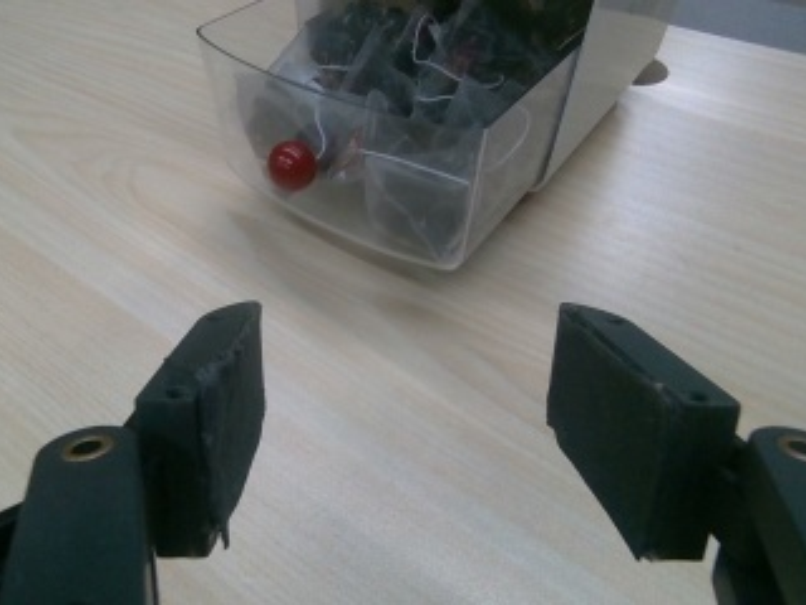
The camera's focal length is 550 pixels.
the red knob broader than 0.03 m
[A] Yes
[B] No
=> B
